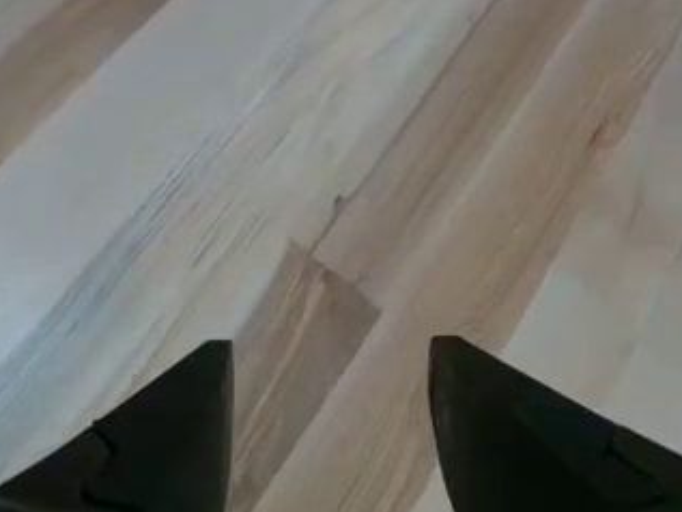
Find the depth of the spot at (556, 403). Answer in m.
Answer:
It's 0.083 m away.
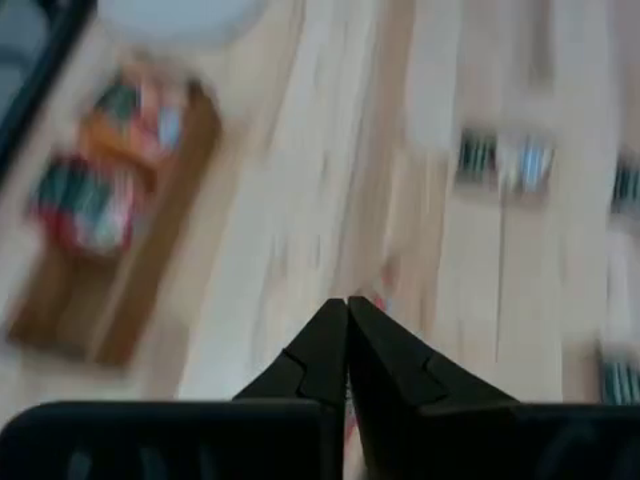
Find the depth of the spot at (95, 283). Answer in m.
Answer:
It's 0.341 m away.
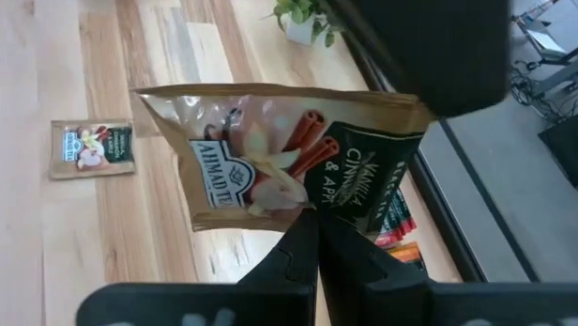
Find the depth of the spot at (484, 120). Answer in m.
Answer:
It's 2.132 m away.
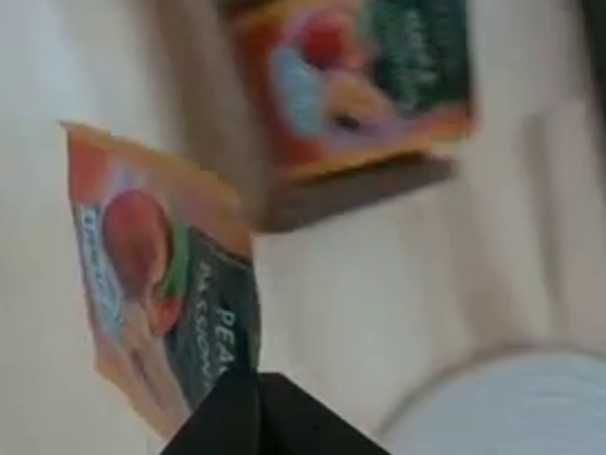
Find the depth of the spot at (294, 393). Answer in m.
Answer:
It's 0.096 m away.
